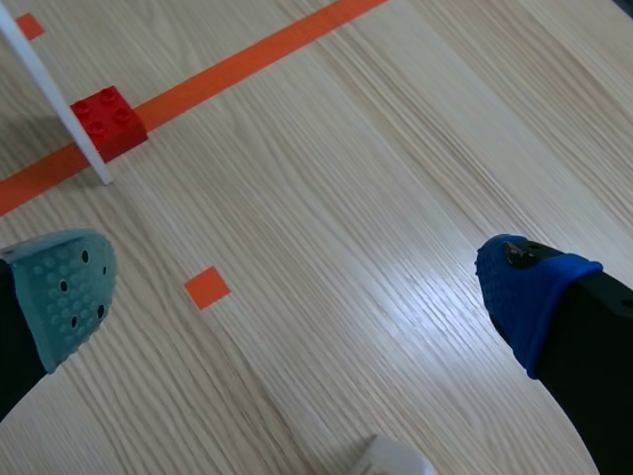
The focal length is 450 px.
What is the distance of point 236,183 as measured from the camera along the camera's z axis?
284 millimetres

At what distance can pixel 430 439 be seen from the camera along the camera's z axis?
24.7 centimetres

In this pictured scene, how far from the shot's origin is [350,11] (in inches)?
13.06

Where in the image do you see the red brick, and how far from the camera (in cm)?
[108, 121], 26.6 cm

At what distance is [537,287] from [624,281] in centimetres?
25.6

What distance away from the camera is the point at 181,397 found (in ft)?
0.801

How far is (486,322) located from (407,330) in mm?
51

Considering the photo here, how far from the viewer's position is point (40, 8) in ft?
1.015

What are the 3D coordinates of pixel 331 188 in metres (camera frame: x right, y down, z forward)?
(0.010, -0.031, 0.288)

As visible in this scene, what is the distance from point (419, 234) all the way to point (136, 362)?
0.182 meters

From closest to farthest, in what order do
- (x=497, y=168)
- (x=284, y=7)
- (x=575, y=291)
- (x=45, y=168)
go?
(x=575, y=291) → (x=45, y=168) → (x=497, y=168) → (x=284, y=7)

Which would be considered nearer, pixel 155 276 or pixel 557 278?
pixel 557 278

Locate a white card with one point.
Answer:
(388, 474)

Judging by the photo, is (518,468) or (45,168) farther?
(45,168)

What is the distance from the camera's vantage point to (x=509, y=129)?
313mm

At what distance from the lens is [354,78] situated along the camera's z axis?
31.4cm

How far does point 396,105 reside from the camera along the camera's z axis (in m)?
0.311

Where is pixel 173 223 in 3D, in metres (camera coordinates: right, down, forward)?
(-0.086, -0.009, 0.273)

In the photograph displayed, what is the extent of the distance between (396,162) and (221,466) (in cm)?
20.9
